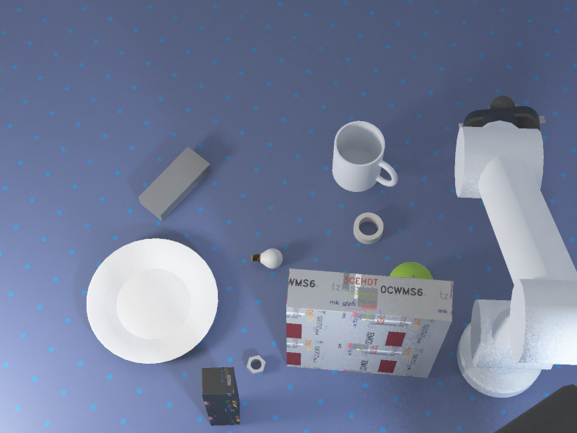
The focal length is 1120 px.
Range to the bulb located at (269, 258)?
A) 2.7 feet B) 5.7 feet
Answer:
B
Estimate the distance between the camera and the box located at (366, 322).
A) 2.3 feet B) 21.6 feet C) 10.2 feet D) 4.9 feet
Answer:
D
Tell me the distance from the viewpoint to pixel (217, 17).
A) 4.4 feet B) 6.4 feet
Answer:
B
What depth would a depth sensor at the camera report for pixel (513, 382)?
A) 2.9 feet B) 5.5 feet
Answer:
B
